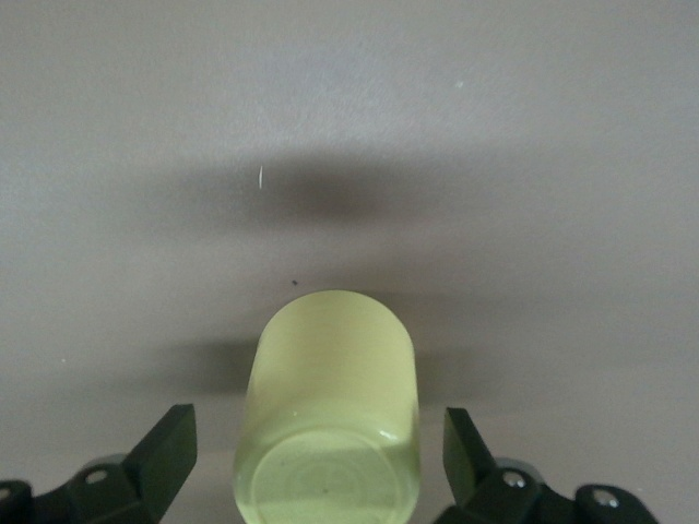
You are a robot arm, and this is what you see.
1. Is the gap between the fingertips and the yellow cup seen at (326,453) smaller than 0.1 m?
Yes
